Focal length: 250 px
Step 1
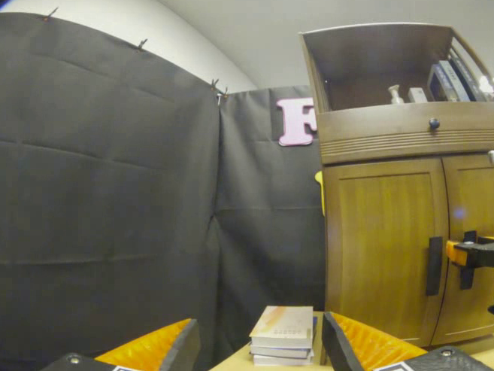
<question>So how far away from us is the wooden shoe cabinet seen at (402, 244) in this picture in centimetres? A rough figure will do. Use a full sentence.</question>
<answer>The camera is separated from the wooden shoe cabinet seen at (402, 244) by 37 cm.</answer>
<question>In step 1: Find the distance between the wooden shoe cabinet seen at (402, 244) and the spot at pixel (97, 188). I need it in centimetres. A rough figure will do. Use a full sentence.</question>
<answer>The estimated distance from the spot at pixel (97, 188) to the wooden shoe cabinet seen at (402, 244) is 88 cm.</answer>
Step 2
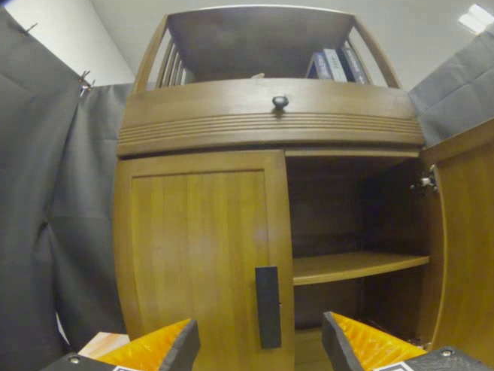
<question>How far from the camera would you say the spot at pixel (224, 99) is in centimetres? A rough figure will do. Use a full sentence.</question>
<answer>The picture puts the spot at pixel (224, 99) at a depth of 39 cm.</answer>
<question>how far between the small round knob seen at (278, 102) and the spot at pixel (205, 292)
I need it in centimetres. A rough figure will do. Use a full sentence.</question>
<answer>A string stretched from the small round knob seen at (278, 102) to the spot at pixel (205, 292) would measure 35 cm.</answer>
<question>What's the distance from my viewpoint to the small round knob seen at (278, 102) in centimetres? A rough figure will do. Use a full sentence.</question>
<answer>From where the picture was taken, the small round knob seen at (278, 102) is about 37 cm away.</answer>
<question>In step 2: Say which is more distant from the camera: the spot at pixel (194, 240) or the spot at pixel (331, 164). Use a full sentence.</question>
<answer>Between the spot at pixel (331, 164) and the spot at pixel (194, 240), the one that lies farther from the camera is the spot at pixel (331, 164).</answer>
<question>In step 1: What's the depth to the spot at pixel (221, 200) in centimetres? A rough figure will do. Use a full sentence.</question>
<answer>Measured from the camera, the spot at pixel (221, 200) is 113 cm away.</answer>
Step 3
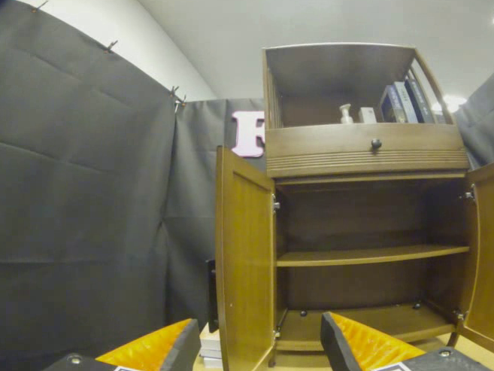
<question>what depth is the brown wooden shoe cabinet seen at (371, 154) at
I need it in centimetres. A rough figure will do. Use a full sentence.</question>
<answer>Along the camera's viewing axis, the brown wooden shoe cabinet seen at (371, 154) is 35 cm out.</answer>
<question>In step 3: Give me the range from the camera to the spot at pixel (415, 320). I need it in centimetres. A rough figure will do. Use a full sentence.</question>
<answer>From the lens, the spot at pixel (415, 320) is about 33 cm away.</answer>
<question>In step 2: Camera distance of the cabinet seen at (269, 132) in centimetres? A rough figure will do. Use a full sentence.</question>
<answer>The camera is separated from the cabinet seen at (269, 132) by 37 cm.</answer>
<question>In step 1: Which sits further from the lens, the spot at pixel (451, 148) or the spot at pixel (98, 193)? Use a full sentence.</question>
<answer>Of the spot at pixel (98, 193) and the spot at pixel (451, 148), the camera is farther from the spot at pixel (98, 193).</answer>
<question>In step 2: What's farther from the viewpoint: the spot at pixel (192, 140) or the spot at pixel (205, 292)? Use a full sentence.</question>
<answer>Measured from the camera, the farther of the spot at pixel (192, 140) and the spot at pixel (205, 292) is the spot at pixel (192, 140).</answer>
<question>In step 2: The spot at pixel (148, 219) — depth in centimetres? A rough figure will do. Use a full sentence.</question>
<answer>The spot at pixel (148, 219) is at a depth of 34 cm.</answer>
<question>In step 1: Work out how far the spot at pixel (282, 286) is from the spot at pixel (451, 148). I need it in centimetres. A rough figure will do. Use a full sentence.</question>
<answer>Measured point to point, the spot at pixel (282, 286) and the spot at pixel (451, 148) are 92 cm apart.</answer>
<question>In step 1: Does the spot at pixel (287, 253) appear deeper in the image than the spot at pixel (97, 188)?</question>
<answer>yes</answer>
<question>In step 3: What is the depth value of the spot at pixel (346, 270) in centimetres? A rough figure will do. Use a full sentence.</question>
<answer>The picture puts the spot at pixel (346, 270) at a depth of 50 cm.</answer>
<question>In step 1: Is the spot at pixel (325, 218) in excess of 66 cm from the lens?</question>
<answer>no</answer>
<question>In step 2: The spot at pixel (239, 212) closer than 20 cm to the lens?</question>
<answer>no</answer>
